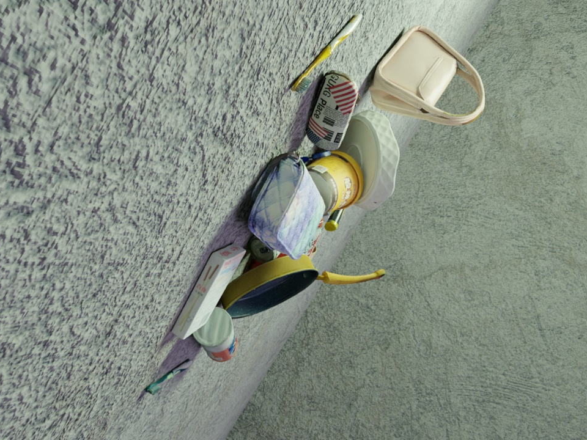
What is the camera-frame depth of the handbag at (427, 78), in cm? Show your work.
Opposite edges: (391, 48), (476, 119)
Actual size across the view ≈ 23.6 cm
Apparent size = √((476 - 391)² + (119 - 48)²) = 111 px
Focal length ≈ 560 px
Depth = focal length × actual size / apparent size = 560 × 23.6 / 111 = 119.1 cm
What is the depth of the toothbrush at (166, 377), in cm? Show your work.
Opposite edges: (147, 393), (190, 359)
Actual size across the view ≈ 10.0 cm
Apparent size = √((190 - 147)² + (393 - 359)²) = 55 px
Depth = focal length × actual size / apparent size = 560 × 10.0 / 55 = 101.8 cm
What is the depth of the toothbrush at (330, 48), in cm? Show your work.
Opposite edges: (360, 13), (295, 91)
Actual size across the view ≈ 14.3 cm
Apparent size = √((360 - 295)² + (91 - 13)²) = 102 px
Depth = focal length × actual size / apparent size = 560 × 14.3 / 102 = 78.5 cm
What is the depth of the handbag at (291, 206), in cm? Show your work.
Opposite edges: (305, 164), (269, 248)
Actual size across the view ≈ 15.1 cm
Apparent size = √((305 - 269)² + (248 - 164)²) = 91 px
Depth = focal length × actual size / apparent size = 560 × 15.1 / 91 = 92.9 cm
